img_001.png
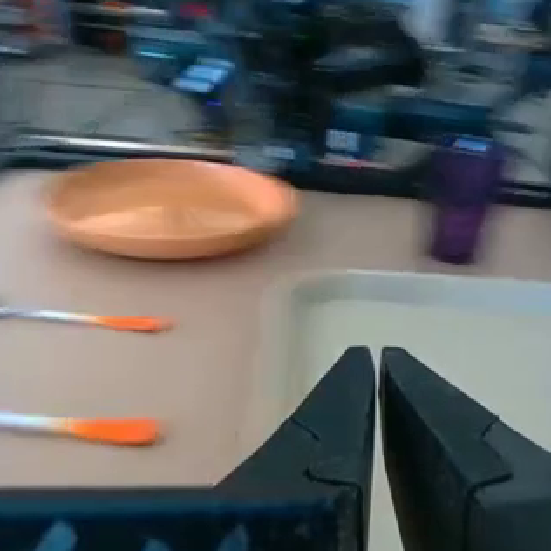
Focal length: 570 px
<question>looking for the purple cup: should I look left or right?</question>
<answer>right</answer>
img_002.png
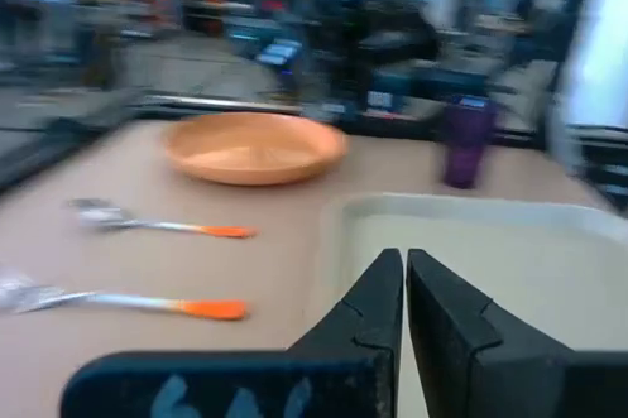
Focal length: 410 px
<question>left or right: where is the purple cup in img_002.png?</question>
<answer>right</answer>
